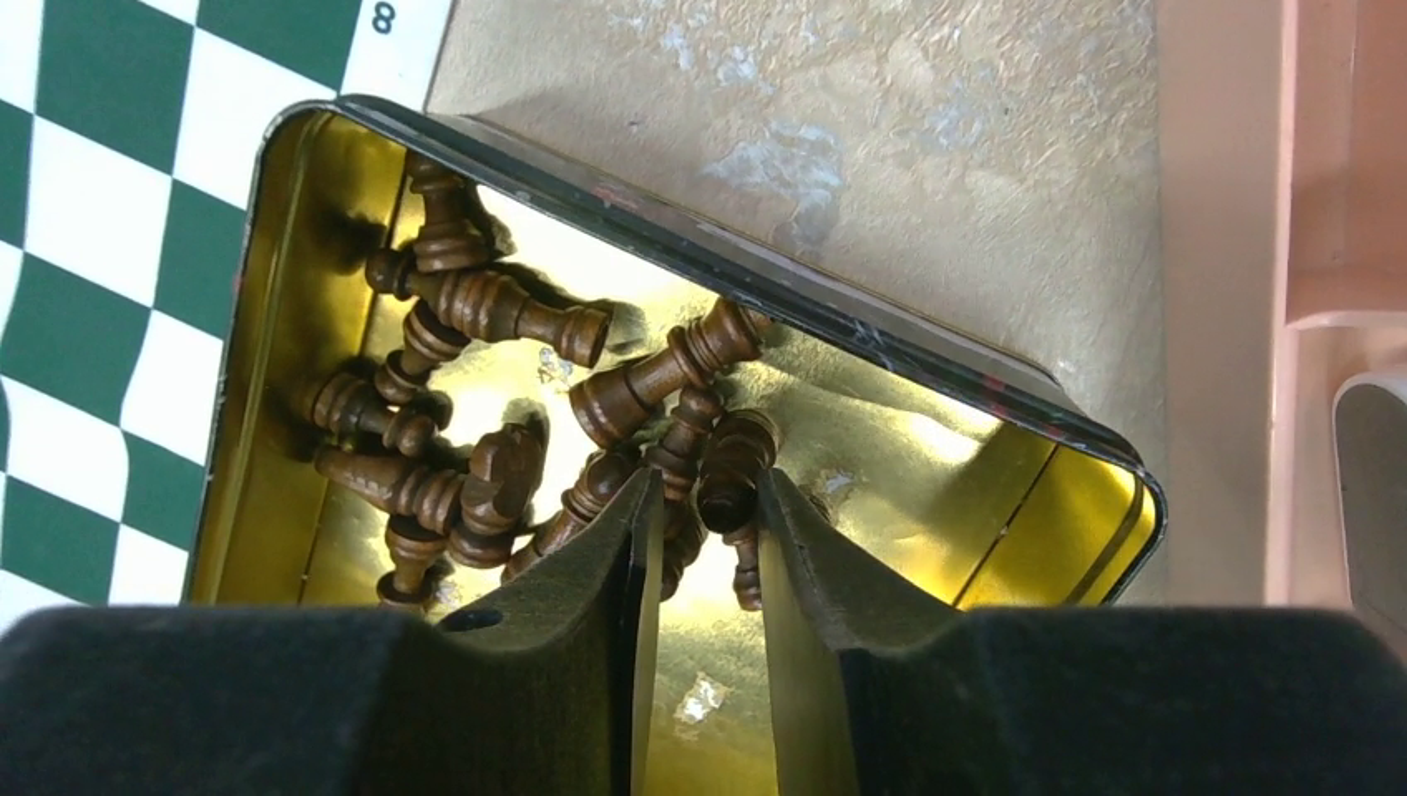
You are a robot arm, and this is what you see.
A straight line from the gold tin at (984, 488) to the small dark brown wooden pawn at (412, 490) would be 6 inches long.
